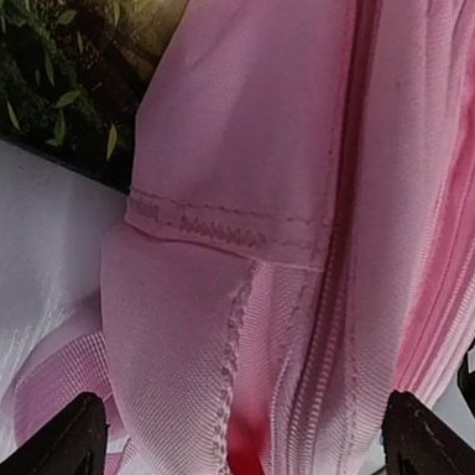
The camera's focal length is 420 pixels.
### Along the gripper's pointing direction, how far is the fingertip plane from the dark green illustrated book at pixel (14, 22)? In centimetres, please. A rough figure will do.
2 centimetres.

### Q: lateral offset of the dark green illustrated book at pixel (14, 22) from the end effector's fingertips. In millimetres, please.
51 millimetres left.

